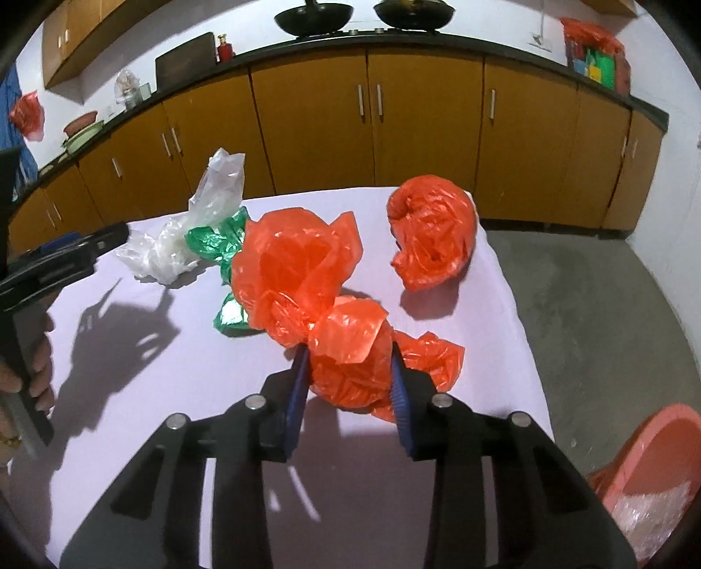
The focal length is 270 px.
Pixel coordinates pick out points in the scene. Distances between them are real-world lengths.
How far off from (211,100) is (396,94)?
62.9cm

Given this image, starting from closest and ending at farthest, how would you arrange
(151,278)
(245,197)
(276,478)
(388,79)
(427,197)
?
(276,478), (427,197), (151,278), (388,79), (245,197)

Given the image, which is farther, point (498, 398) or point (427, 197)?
point (427, 197)

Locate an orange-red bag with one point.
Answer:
(298,272)

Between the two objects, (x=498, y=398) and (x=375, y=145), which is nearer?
(x=498, y=398)

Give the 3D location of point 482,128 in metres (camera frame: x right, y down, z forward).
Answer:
(0.452, -0.535, 0.712)

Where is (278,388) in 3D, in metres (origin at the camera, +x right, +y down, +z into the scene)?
(-0.024, 0.034, 0.084)

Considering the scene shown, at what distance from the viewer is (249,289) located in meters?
0.116

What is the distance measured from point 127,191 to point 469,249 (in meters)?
1.450

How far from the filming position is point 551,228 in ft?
3.325

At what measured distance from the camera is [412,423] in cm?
6.9

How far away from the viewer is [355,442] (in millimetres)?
117

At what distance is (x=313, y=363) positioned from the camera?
0.108m

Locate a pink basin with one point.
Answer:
[657, 473]

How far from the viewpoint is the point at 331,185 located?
93.1 centimetres

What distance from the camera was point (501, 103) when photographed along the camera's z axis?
631mm

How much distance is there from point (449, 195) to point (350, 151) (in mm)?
786

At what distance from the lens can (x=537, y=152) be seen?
0.724m

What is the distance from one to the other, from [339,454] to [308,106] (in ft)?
2.976
